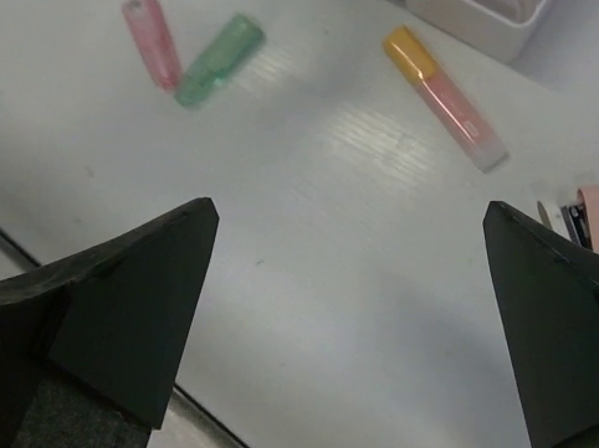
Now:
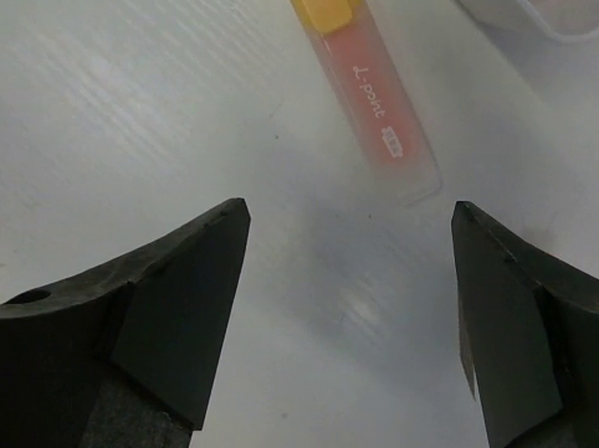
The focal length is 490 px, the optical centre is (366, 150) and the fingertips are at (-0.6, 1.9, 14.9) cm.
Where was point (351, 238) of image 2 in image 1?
[462, 201]
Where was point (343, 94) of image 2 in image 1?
[438, 111]
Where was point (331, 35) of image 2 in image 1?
[427, 79]
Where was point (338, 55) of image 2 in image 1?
[432, 89]
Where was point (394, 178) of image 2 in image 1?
[478, 152]
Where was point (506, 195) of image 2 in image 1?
[551, 151]
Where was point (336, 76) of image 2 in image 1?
[433, 102]
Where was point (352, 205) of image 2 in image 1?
[457, 179]
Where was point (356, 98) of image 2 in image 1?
[445, 110]
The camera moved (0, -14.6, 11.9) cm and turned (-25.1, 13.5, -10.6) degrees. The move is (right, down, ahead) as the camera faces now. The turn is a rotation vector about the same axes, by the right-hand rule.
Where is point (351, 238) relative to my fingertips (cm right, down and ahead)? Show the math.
Same point in image 1: (462, 201)
Lens distortion: small
Without the rotation = (462, 201) rotated by (25.1, -13.5, 10.6) degrees = (355, -12)
Shift in y = -12 - 238 = -250 px
Pixels from centre = -12 - 150 = -162 px
Depth = (focal length * move down - pixels from centre * move ahead) / shift = (490 * (-14.6) - (-162) * 11.9) / (-250) = (-7154 - (-1927.8)) / (-250) = -5226.2 / (-250) = 20.9 cm
Right of the camera = (x - centre x) * depth / focal length = (351 - 366) * 20.9 / 490 = -0.6 cm
Down from the camera = (y - centre y) * depth / focal length = (238 - 150) * 20.9 / 490 = 3.8 cm
Offset = (right, down, depth) - fingertips = (-0.6, 3.8, 20.9) - (-0.6, 1.9, 14.9) = (0.0, 1.9, 6.0) cm
Between the fingers? no
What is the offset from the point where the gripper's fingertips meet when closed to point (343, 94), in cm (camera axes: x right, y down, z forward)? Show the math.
Same point in image 1: (438, 111)
Lens distortion: small
Without the rotation = (438, 111) rotated by (25.1, -13.5, 10.6) degrees = (351, -122)
Shift in y = -122 - 94 = -216 px
Pixels from centre = -122 - 150 = -272 px
Depth = (focal length * move down - pixels from centre * move ahead) / shift = (490 * (-14.6) - (-272) * 11.9) / (-216) = (-7154 - (-3236.8)) / (-216) = -3917.2 / (-216) = 18.1 cm
Right of the camera = (x - centre x) * depth / focal length = (343 - 366) * 18.1 / 490 = -0.8 cm
Down from the camera = (y - centre y) * depth / focal length = (94 - 150) * 18.1 / 490 = -2.1 cm
Offset = (right, down, depth) - fingertips = (-0.8, -2.1, 18.1) - (-0.6, 1.9, 14.9) = (-0.2, -4.0, 3.2) cm
Between the fingers? no
